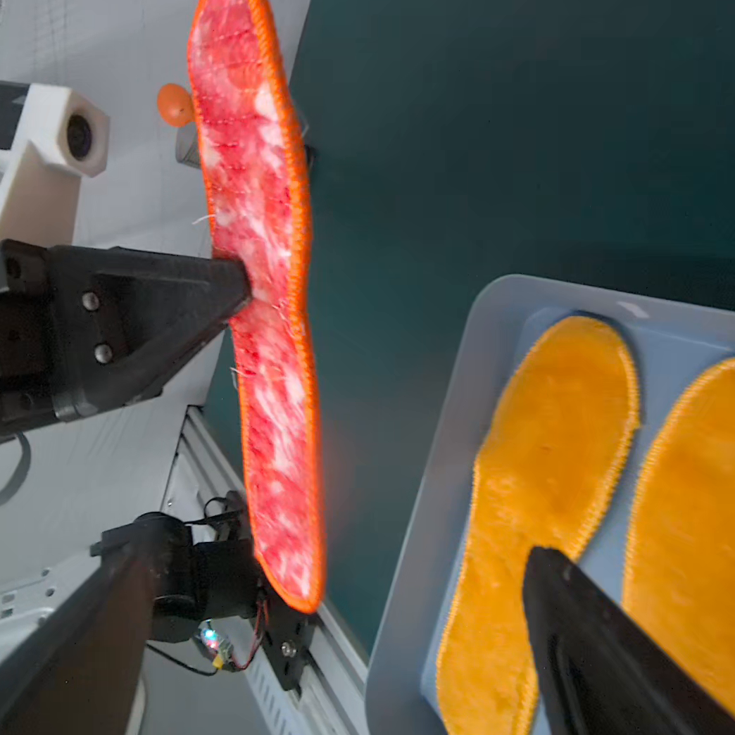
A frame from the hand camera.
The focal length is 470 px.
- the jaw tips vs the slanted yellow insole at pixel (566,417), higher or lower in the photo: lower
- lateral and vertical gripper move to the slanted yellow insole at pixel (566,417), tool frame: 123 mm right, 66 mm down
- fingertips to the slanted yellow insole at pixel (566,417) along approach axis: 136 mm
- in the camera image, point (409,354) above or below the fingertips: above
